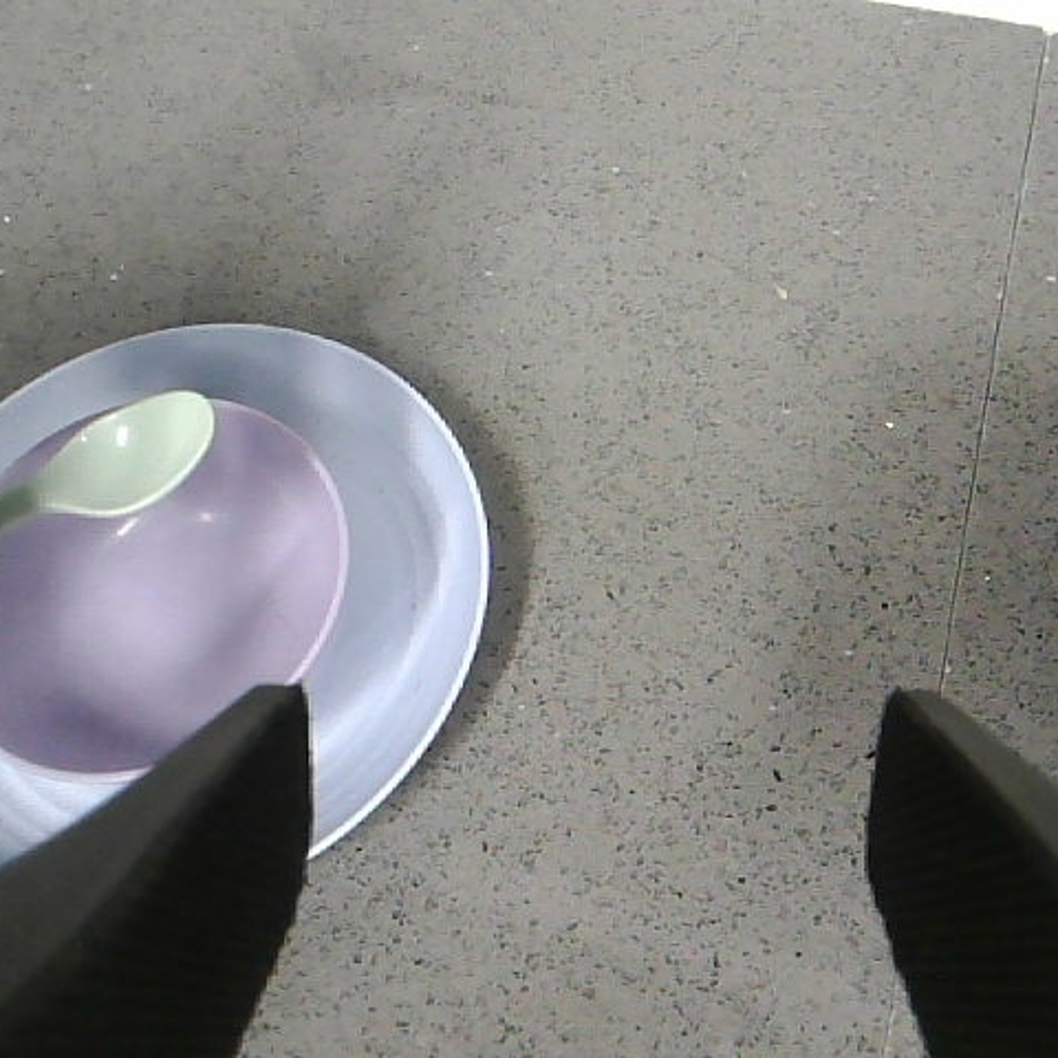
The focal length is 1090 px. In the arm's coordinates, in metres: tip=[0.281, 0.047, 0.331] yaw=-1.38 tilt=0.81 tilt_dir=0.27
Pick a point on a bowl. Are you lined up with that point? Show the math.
Bowl: at (113, 633)
Going straight down, the gripper lands at: (642, 920)
Gap right in the picture ≈ -0.190 m
Gap up in the picture ≈ 0.095 m
Picture right, in the arm's axes = (cos(yaw), sin(yaw)) = (cos(-1.38), sin(-1.38)) = (0.190, -0.982)
Picture up, in the arm's axes = (-sin(yaw), cos(yaw)) = (0.982, 0.190)
Move = gap right · picture right + gap up · picture up = -0.190 · (0.190, -0.982) + 0.095 · (0.982, 0.190) = (0.057, 0.205) m
Goal = tip + move = (0.281, 0.047) + (0.057, 0.205) = (0.338, 0.252) m
Length of the move = √(0.057² + 0.205²) = 0.213 m
Lined up (within 0.02 m)? 0.213 ≥ 0.02, so no
